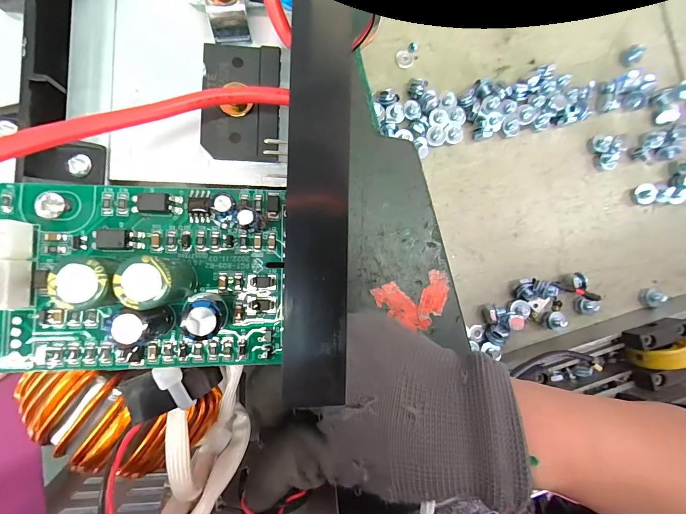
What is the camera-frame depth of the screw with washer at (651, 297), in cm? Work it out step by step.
Opposite edges: (637, 297), (669, 298)
Real span across the view ≈ 3.3 cm
Apparent span = √((669 − 637)² + (298 − 297)²) = 32 px
Focal length ≈ 330 px
Distance = focal length × real span ÷ apparent span = 330 × 3.3 ÷ 32 = 34.0 cm
